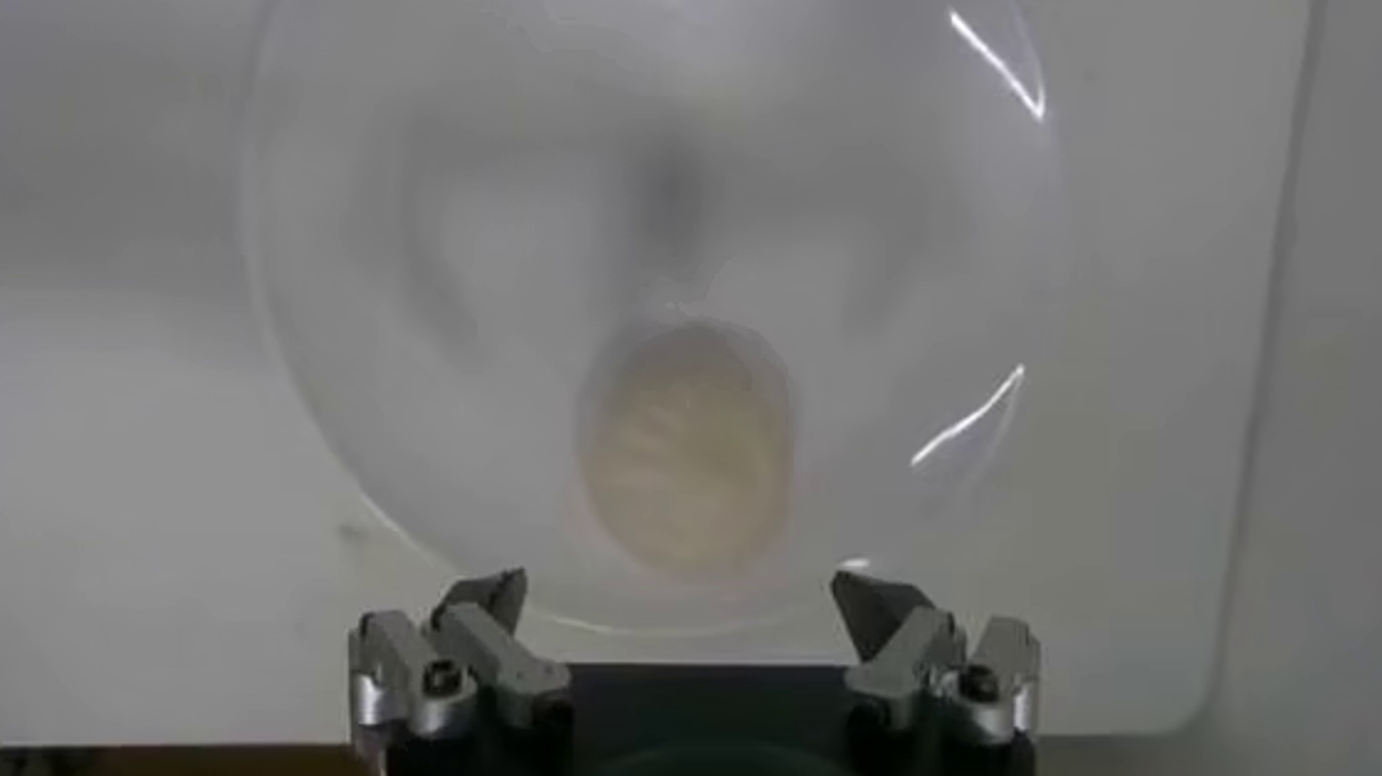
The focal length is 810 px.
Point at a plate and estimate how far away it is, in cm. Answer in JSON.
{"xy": [389, 310], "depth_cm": 30.2}
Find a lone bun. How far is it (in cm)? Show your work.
Pixel: (688, 446)
Edges: (684, 322), (684, 577)
Size in the image = 577 − 322 = 255 px
Actual size ≈ 10.5 cm
Distance = focal length × actual size / size in the image = 810 × 10.5 / 255 = 33.4 cm
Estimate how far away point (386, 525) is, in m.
0.309
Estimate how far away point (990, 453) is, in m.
0.367
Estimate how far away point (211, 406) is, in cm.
29.2
